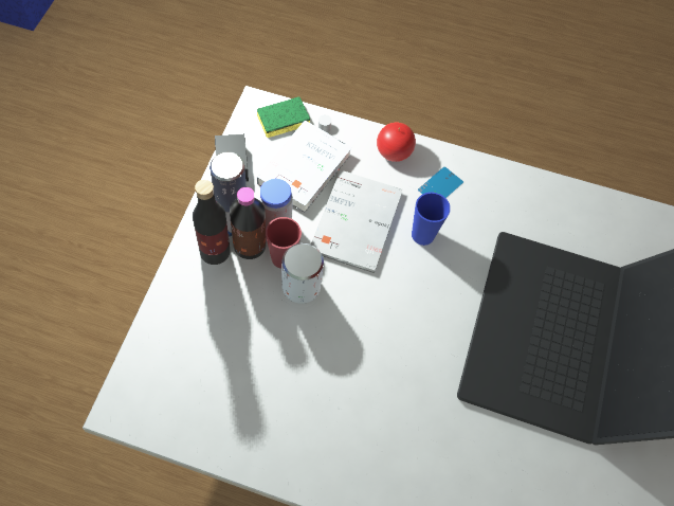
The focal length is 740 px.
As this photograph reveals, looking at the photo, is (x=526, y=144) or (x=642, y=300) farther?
(x=526, y=144)

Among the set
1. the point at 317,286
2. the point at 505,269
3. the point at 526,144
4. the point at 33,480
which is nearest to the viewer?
the point at 317,286

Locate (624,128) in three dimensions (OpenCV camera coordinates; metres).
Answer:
(0.928, -0.402, 2.447)

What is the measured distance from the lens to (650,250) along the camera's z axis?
1500mm

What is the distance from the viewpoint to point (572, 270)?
145.3 cm

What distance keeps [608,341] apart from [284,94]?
4.626 feet

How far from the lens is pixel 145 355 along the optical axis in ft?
4.348

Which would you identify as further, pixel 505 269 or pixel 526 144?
pixel 526 144

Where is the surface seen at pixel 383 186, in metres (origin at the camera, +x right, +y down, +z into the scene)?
(0.094, -0.135, 1.513)

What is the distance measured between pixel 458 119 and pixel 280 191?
3.959ft

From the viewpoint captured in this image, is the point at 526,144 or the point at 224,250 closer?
the point at 224,250

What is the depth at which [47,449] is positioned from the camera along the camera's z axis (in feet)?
6.057

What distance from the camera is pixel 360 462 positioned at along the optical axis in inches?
49.83

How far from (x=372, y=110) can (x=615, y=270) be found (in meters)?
1.157

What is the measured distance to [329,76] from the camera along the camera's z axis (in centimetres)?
247.2

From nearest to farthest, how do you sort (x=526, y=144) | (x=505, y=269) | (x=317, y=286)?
(x=317, y=286), (x=505, y=269), (x=526, y=144)

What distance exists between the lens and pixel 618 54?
8.517 feet

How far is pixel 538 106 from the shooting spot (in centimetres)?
246.8

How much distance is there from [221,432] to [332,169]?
0.566 m

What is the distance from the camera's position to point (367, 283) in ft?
4.670

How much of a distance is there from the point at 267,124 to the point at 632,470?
3.112ft

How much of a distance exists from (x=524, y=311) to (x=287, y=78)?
135.8cm

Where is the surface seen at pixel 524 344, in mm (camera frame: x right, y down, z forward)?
(341, 167, 1374)
